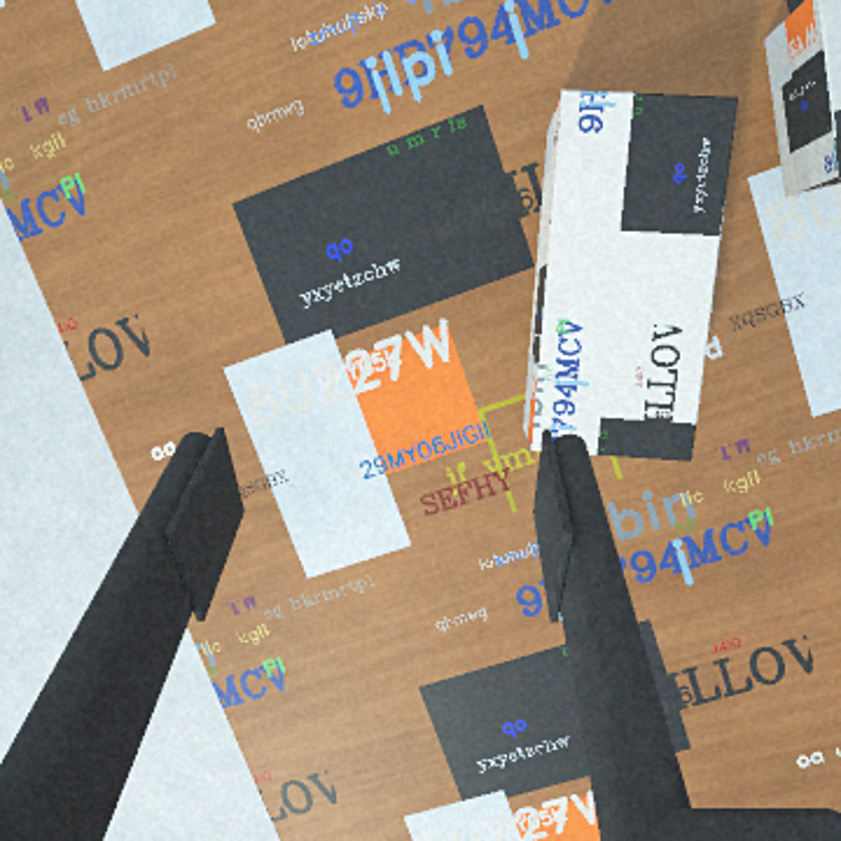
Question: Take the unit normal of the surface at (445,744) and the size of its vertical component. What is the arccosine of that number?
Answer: Roughly 0°

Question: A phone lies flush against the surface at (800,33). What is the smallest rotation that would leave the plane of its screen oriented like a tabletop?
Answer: Roughly 90°

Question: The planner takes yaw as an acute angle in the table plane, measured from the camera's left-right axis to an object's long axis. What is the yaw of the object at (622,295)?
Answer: Roughly 87°

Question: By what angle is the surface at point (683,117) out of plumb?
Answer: Roughly 90°

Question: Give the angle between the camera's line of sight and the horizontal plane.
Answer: Roughly 79°

